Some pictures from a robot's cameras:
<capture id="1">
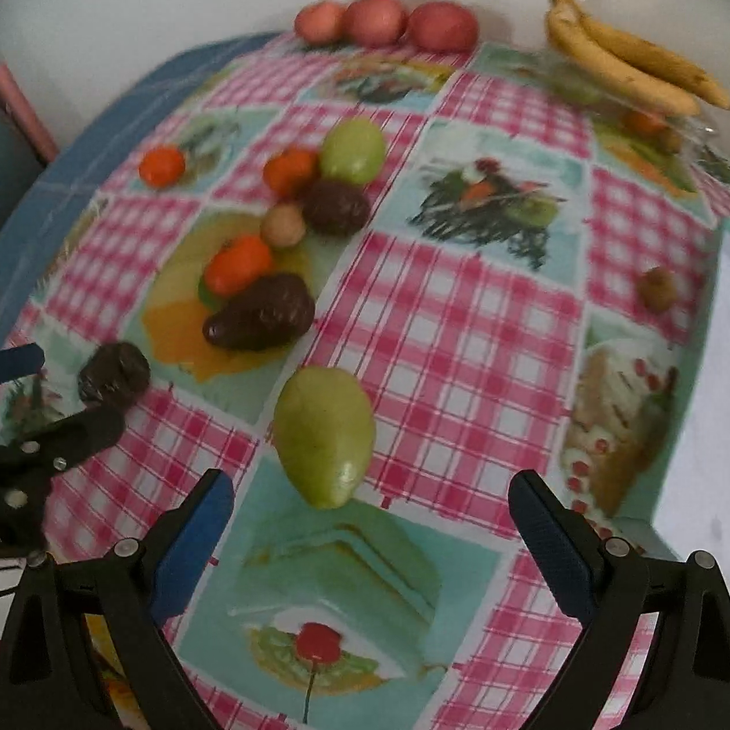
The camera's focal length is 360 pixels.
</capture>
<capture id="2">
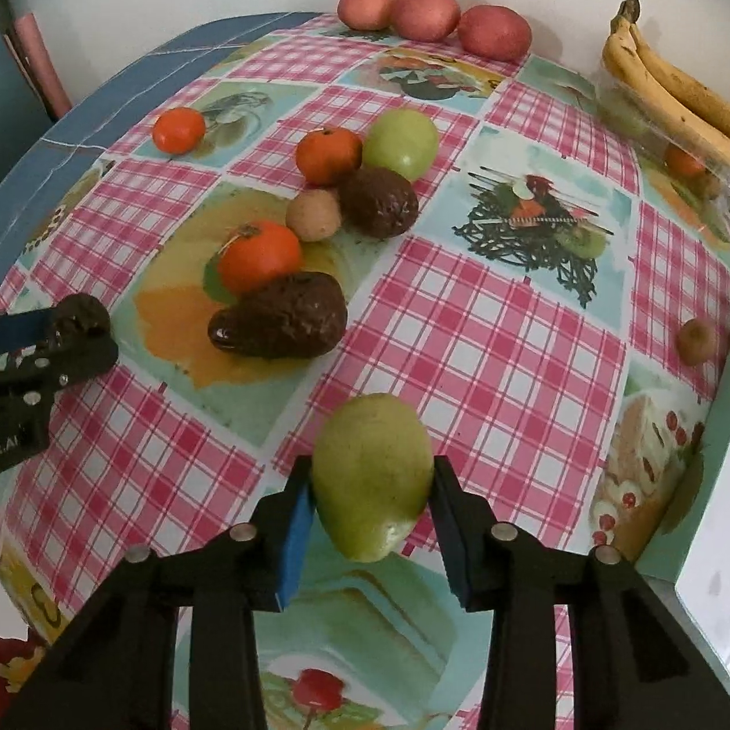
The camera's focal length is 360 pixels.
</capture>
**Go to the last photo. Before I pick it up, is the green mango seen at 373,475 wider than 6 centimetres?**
nope

